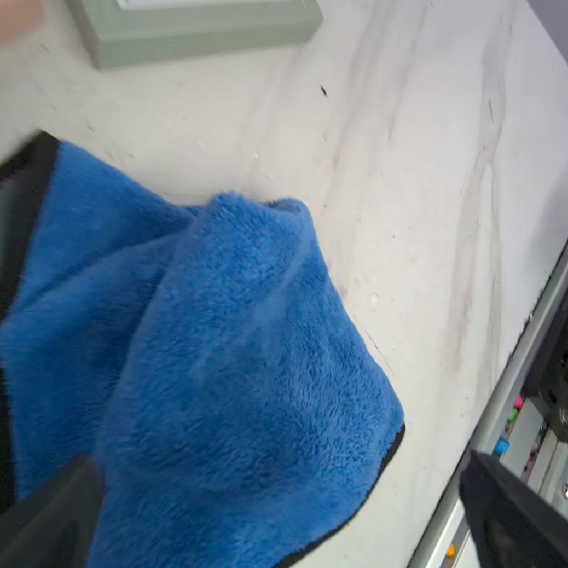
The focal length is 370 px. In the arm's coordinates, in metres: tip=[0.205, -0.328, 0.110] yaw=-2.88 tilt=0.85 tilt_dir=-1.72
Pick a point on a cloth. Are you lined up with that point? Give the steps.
Cloth: pixel (214, 340)
Going straight down, the gripper lands at: (245, 449)
Offset right in the image ≈ -0.013 m
Offset up in the image ≈ 0.035 m
Image right, in the arm's axes = (cos(yaw), sin(yaw)) = (cos(-2.88), sin(-2.88)) = (-0.966, -0.259)
Image up, in the arm's axes = (-sin(yaw), cos(yaw)) = (0.259, -0.966)
Move = offset right * image right + offset up * image up = -0.013 * (-0.966, -0.259) + 0.035 * (0.259, -0.966) = (0.022, -0.030) m
New position = tip + move = (0.205, -0.328) + (0.022, -0.030) = (0.227, -0.358) m
Length of the move = sqrt(0.022^2 + (-0.030)^2) = 0.037 m
Lined up (within 0.02 m)? 0.037 >= 0.02, so no
